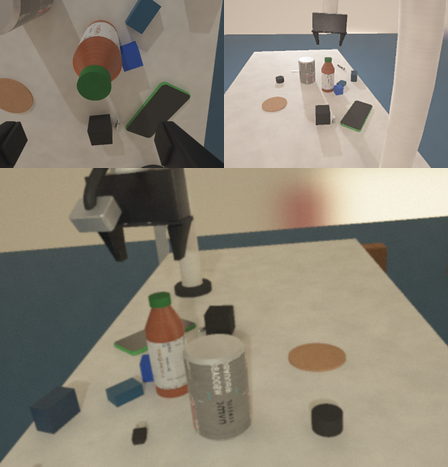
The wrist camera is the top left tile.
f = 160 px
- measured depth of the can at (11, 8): 13cm
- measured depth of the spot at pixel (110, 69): 15cm
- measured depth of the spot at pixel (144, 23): 23cm
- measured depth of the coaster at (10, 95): 31cm
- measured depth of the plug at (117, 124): 36cm
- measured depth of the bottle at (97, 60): 14cm
